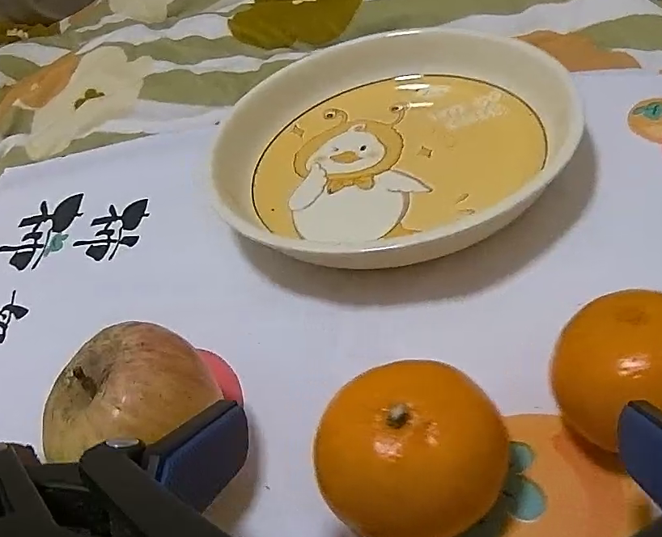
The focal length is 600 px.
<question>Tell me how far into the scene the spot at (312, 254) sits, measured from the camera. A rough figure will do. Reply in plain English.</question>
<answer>It's roughly 25 centimeters from the lens.</answer>
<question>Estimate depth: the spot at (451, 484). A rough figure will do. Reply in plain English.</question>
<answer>Depth: 16 centimeters.</answer>
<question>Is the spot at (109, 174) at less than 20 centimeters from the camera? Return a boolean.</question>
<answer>False</answer>
